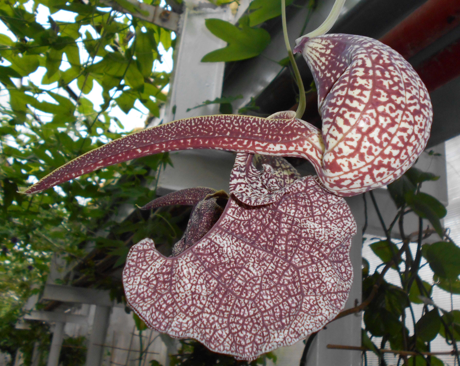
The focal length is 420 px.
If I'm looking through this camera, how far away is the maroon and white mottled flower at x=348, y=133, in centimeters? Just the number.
17.1
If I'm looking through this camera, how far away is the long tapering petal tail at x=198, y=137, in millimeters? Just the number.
180
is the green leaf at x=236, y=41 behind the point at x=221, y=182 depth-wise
no
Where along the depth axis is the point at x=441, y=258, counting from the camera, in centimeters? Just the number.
44.3
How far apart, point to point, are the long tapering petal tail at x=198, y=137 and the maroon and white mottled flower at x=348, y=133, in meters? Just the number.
0.062
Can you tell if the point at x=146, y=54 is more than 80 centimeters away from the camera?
no
